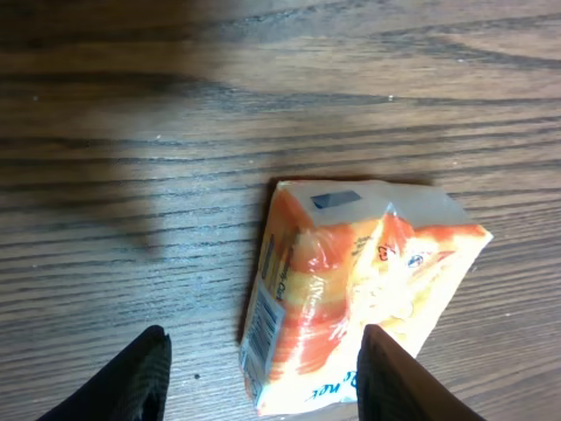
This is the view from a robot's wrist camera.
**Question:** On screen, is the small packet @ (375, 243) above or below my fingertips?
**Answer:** The small packet @ (375, 243) appears above the fingertips in the picture.

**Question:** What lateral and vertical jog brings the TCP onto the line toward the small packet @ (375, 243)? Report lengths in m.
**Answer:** Translate 0.029 m right and 0.025 m up.

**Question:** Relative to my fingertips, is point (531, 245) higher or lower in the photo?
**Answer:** Point (531, 245) is higher in the photo.

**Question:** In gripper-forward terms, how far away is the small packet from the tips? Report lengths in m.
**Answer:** Close to 0.008 m.

